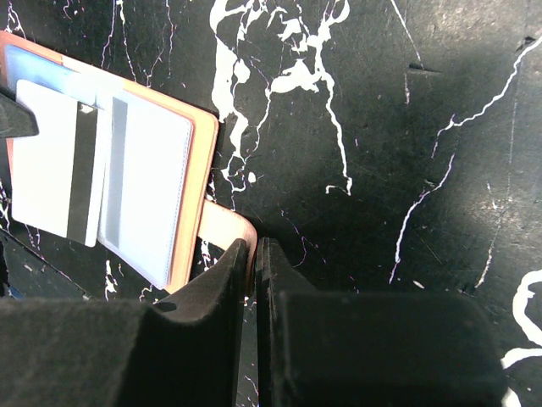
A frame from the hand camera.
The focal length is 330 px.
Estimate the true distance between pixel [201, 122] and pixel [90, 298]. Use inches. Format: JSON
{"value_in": 7.4}
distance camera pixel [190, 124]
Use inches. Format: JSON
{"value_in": 5.8}
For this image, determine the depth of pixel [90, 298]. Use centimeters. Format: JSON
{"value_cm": 25.4}
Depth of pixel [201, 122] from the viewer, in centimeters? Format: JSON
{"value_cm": 14.6}
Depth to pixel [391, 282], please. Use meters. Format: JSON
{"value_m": 0.131}
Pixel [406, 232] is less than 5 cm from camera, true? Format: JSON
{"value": false}
